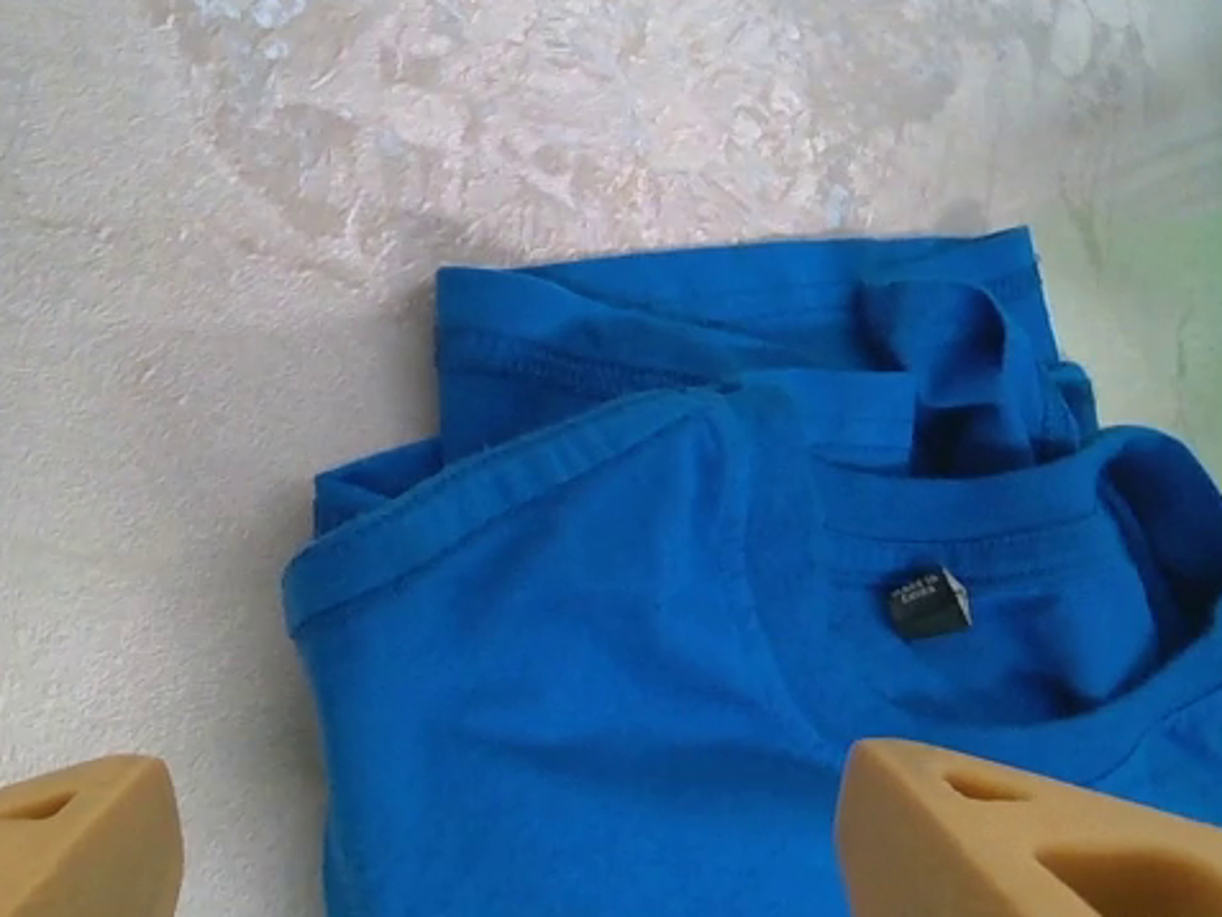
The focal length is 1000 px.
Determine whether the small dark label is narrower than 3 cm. Yep
